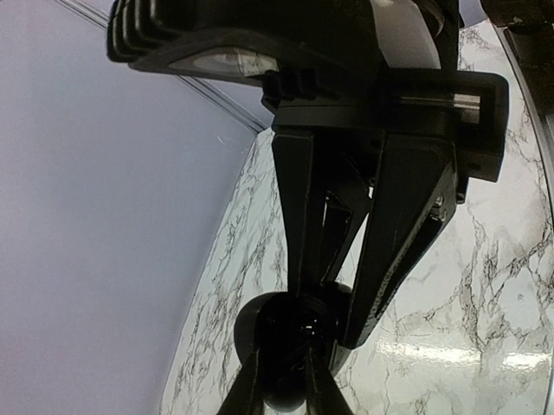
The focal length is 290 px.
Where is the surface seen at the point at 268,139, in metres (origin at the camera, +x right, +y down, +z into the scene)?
(-0.038, -0.203, 0.786)

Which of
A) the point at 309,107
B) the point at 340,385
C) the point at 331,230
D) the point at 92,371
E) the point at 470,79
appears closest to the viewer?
the point at 470,79

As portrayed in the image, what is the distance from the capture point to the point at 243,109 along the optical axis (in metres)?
0.87

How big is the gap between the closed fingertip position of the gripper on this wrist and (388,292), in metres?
0.05

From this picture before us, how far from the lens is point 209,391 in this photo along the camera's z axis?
462mm

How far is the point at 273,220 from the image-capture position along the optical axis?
1.864 feet

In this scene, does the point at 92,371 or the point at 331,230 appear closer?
the point at 331,230

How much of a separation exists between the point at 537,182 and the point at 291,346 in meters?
0.29

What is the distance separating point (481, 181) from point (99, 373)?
821 mm

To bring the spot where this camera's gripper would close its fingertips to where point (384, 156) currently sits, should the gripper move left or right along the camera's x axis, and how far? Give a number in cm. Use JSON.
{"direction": "right", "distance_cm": 3.1}

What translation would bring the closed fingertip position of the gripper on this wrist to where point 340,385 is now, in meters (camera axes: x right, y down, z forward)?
(0.066, 0.145, 0.200)

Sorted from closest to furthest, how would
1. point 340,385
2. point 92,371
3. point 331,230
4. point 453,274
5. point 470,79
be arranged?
point 470,79 → point 331,230 → point 453,274 → point 340,385 → point 92,371

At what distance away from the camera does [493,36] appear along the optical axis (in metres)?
0.33

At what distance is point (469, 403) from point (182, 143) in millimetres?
810

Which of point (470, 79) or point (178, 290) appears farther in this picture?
point (178, 290)

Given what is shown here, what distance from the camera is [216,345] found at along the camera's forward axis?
51.5 cm

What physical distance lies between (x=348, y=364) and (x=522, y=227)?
23.9 cm

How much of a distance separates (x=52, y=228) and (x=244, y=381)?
685mm

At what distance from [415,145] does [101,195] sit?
28.01 inches

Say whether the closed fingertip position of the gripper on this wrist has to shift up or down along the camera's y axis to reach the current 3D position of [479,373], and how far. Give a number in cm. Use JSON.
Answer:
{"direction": "down", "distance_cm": 8.9}

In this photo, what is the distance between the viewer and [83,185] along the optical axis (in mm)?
583

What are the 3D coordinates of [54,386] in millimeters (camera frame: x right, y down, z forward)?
(-532, 403, 453)

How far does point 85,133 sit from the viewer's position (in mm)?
594

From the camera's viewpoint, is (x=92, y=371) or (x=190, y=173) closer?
(x=92, y=371)

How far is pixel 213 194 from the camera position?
0.80 m

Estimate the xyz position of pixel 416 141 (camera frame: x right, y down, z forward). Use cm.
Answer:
(4.1, -2.2, 8.1)

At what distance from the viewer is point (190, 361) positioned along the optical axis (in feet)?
1.84
